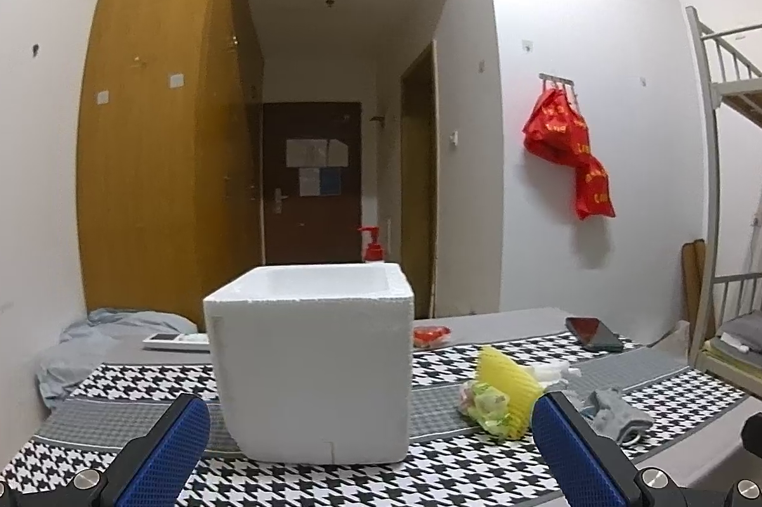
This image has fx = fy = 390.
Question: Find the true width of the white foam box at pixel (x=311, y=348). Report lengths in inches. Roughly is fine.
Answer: I'd estimate 7 inches.

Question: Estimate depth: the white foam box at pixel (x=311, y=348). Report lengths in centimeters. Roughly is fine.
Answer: Close to 32 centimeters.

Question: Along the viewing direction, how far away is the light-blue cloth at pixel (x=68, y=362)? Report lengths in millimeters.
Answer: It's roughly 1046 millimeters from the lens.

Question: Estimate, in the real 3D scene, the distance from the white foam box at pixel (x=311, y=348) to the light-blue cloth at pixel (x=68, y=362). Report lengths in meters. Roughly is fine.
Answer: Straight line: 1.26 meters.

